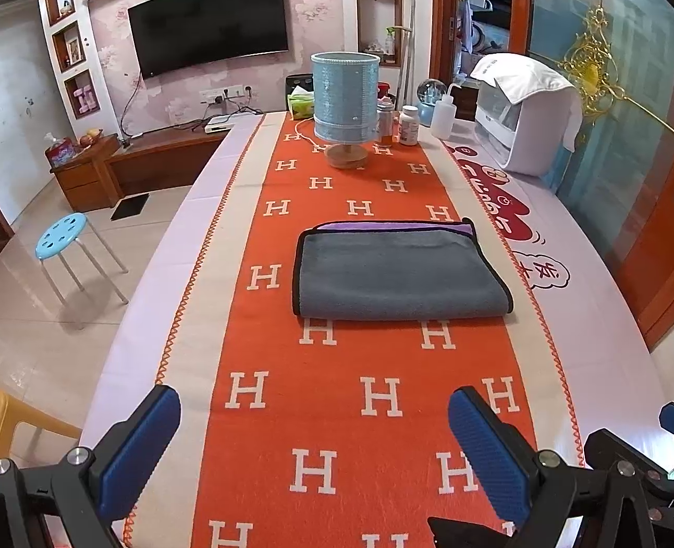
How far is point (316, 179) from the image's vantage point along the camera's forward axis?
0.64m

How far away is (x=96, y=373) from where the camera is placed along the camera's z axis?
1085mm

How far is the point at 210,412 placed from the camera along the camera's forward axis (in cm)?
30.9

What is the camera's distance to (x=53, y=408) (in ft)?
3.06

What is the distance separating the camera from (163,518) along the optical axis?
0.22 meters

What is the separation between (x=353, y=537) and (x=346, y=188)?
567 millimetres

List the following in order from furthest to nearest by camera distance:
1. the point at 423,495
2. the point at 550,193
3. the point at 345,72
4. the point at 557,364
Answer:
the point at 550,193
the point at 345,72
the point at 557,364
the point at 423,495

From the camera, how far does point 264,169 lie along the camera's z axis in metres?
0.68

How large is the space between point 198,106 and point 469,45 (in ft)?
6.12

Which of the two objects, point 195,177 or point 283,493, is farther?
point 195,177

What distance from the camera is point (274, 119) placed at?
919mm

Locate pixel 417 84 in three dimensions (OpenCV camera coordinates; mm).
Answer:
(527, -1207, 1740)

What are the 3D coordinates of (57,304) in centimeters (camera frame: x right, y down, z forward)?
(-162.0, 14.5, 133.4)

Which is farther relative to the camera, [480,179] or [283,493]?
[480,179]

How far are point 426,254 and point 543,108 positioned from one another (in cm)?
49.8

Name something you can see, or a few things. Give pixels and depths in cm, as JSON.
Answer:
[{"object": "orange H-patterned runner", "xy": [339, 414], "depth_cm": 31.4}, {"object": "blue stool", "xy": [65, 236], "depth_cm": 100.8}, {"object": "white appliance", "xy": [527, 117], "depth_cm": 57.7}, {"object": "grey towel", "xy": [399, 276], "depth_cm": 43.7}, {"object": "blue lamp", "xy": [345, 101], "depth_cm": 54.9}]

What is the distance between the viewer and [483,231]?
0.53 meters

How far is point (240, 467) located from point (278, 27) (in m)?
2.25
